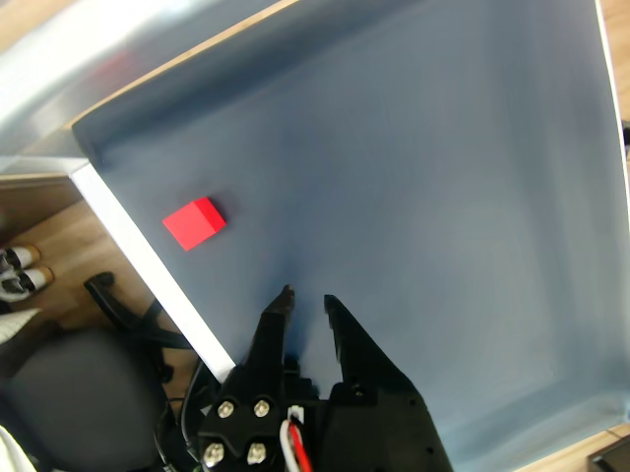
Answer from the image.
Give the depth of the red cube seen at (194,223) relative to the camera. Give it in millimeters. Leave out the unit.
Answer: 167
Tell me the distance from the viewpoint to the spot at (504,157). Give it in millimeters. Leave out the unit.
Answer: 187
Which has the larger distance to the camera, the spot at (561,61) or the spot at (496,359)?
Answer: spot at (496,359)
Distance of the spot at (371,72) from the lens, in millimeters? Leave out the unit.
Answer: 167
The spot at (212,322) or the spot at (374,88), which one's closer?
Answer: spot at (374,88)
Compute the depth of the spot at (185,282) in camera coordinates. Give it in millimeters. Leave out the unit.
Answer: 194
